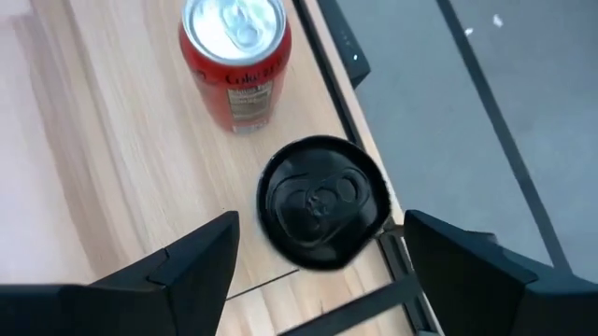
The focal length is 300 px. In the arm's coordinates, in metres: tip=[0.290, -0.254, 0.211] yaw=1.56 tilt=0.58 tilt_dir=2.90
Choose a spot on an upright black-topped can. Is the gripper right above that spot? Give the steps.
Upright black-topped can: at (321, 202)
Spot straight below the gripper: (318, 222)
Offset right in the picture ≈ 0.001 m
Offset up in the picture ≈ 0.008 m
Picture right, in the arm's axes = (cos(yaw), sin(yaw)) = (cos(1.56), sin(1.56)) = (0.011, 1.000)
Picture up, in the arm's axes = (-sin(yaw), cos(yaw)) = (-1.000, 0.011)
Move = offset right × picture right + offset up × picture up = 0.001 × (0.011, 1.000) + 0.008 × (-1.000, 0.011) = (-0.008, 0.001) m
Target = tip + move = (0.290, -0.254) + (-0.008, 0.001) = (0.282, -0.253) m
Length of the move = √((-0.008)² + 0.001²) = 0.008 m
Lined up (within 0.02 m)? 0.008 < 0.02, so yes
